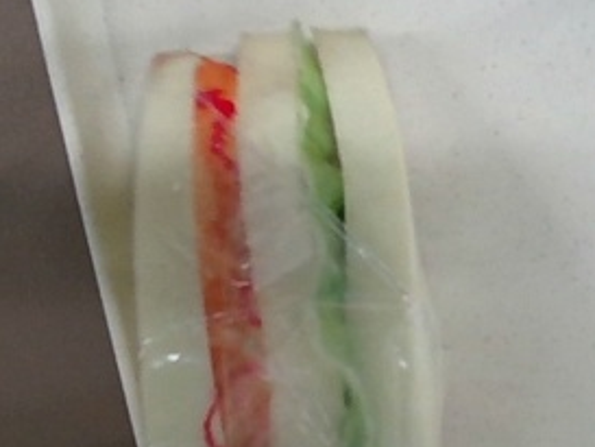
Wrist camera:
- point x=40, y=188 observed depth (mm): 204
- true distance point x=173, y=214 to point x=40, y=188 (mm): 77
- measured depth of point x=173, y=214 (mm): 138
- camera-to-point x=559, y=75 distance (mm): 178
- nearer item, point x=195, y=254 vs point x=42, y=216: point x=195, y=254
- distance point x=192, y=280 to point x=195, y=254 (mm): 4
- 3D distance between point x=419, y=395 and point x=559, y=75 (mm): 87
